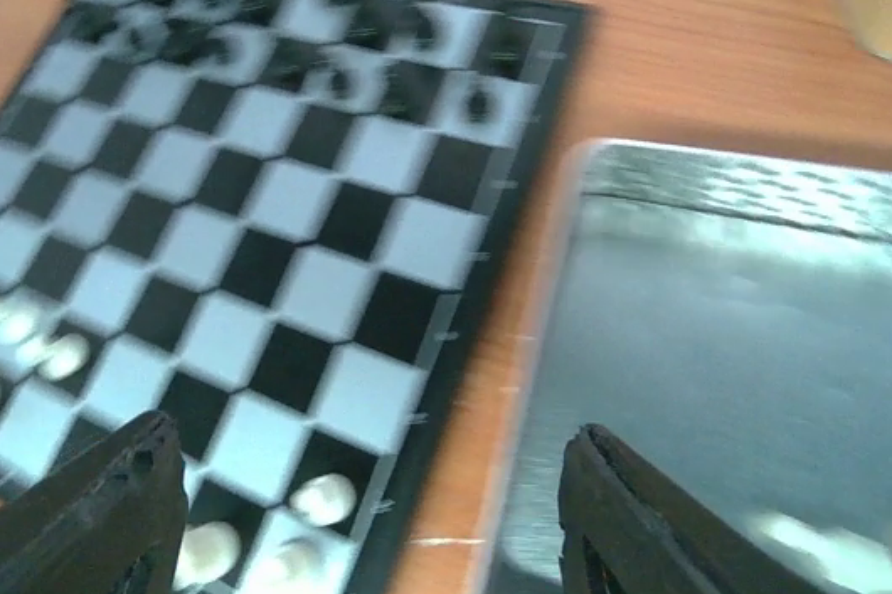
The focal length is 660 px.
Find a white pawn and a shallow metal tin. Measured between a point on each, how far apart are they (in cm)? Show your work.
White pawn: pixel (323, 502), depth ≈ 22.4 cm
Shallow metal tin: pixel (724, 322), depth ≈ 23.5 cm
Difference in the image plane ≈ 15.5 cm
Depth difference = 23.5 - 22.4 = 1.1 cm
Distance = √(difference in the image plane² + depth difference²) = √(15.5² + 1.1²) = 15.5 cm
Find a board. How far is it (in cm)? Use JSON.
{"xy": [248, 179], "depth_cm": 29.2}
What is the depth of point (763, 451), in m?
0.217
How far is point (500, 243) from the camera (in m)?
0.254
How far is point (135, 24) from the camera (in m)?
0.347
